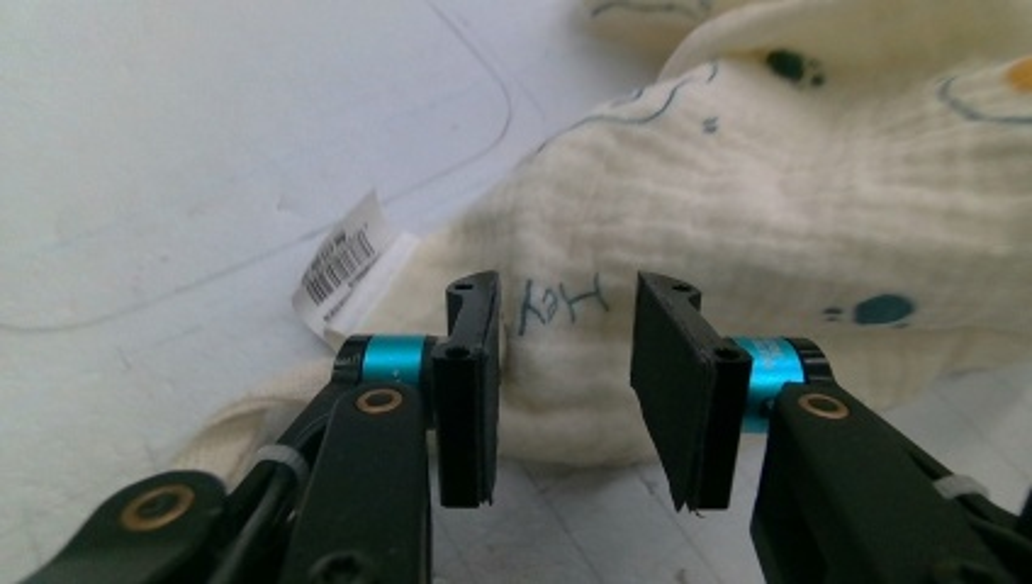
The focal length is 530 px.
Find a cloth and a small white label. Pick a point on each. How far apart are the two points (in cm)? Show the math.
Cloth: pixel (677, 188), depth ~ 11.3 cm
Small white label: pixel (359, 237), depth ~ 11.0 cm
Offset in the image plane ~ 6.8 cm
Depth offset = 11.3 - 11.0 = 0.3 cm
Distance = sqrt(offset in the image plane**2 + depth offset**2) = sqrt(6.8**2 + 0.3**2) = 6.8 cm
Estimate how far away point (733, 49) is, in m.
0.143
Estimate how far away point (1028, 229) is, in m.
0.099
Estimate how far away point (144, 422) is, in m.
0.102
